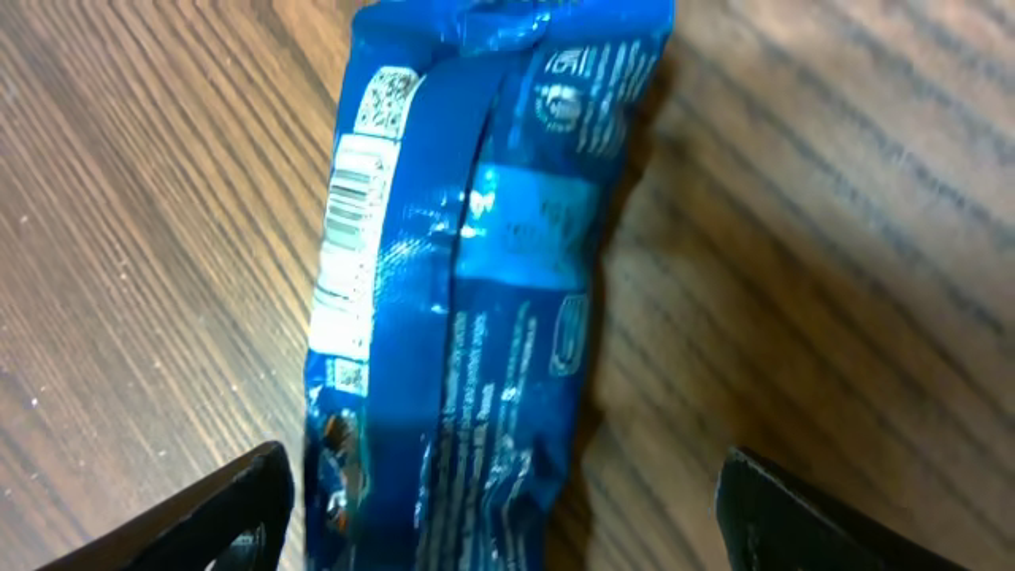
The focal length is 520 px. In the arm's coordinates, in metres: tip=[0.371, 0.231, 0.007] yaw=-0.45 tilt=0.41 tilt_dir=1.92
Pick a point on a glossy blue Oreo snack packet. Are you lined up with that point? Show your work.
Glossy blue Oreo snack packet: pixel (495, 86)
Spot straight below the gripper: (501, 472)
Offset right in the image ≈ 0.001 m
Offset up in the image ≈ 0.066 m
Image right, in the arm's axes = (cos(yaw), sin(yaw)) = (cos(-0.45), sin(-0.45)) = (0.900, -0.435)
Image up, in the arm's axes = (-sin(yaw), cos(yaw)) = (0.435, 0.900)
Move = offset right × image right + offset up × image up = 0.001 × (0.900, -0.435) + 0.066 × (0.435, 0.900) = (0.030, 0.059) m
Goal = tip + move = (0.371, 0.231) + (0.030, 0.059) = (0.401, 0.290) m
Distance to move = √(0.030² + 0.059²) = 0.066 m
Lined up (within 0.02 m)? 0.066 ≥ 0.02, so no
